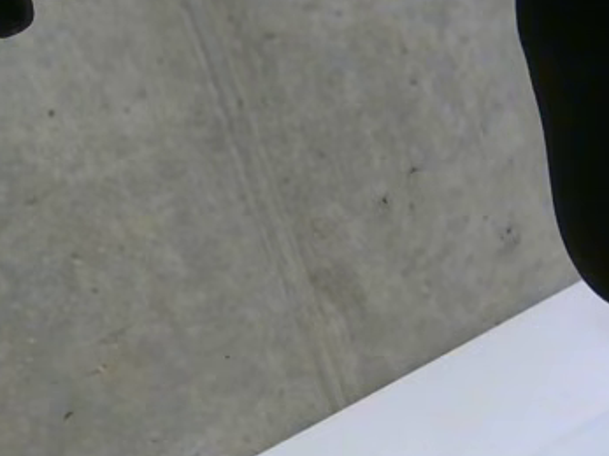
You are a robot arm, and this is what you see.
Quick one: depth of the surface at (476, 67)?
Around 631mm
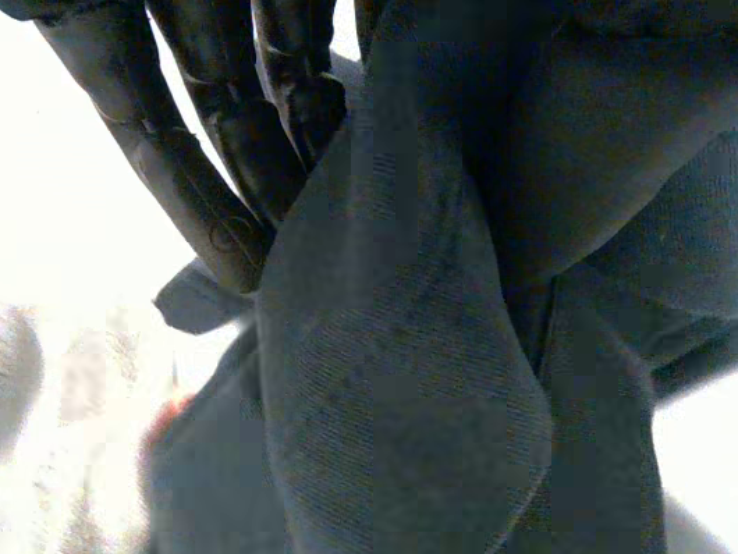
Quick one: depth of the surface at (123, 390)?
Around 275mm
